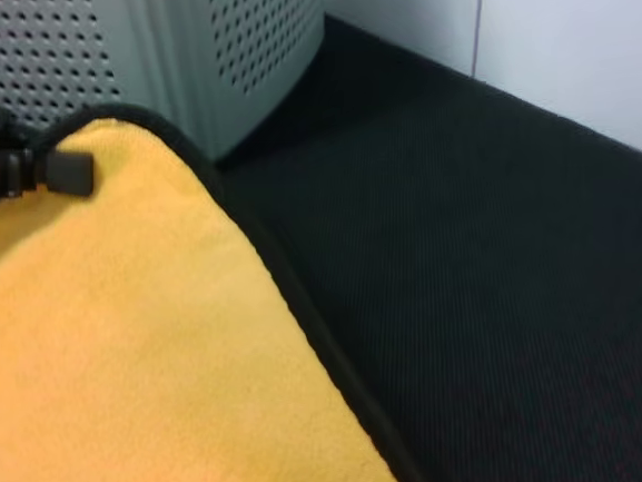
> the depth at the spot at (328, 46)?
The camera is 56.3 cm from the spot at (328, 46).
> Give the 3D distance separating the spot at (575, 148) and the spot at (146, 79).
Looks like 25.6 cm.
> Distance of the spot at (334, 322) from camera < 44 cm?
Yep
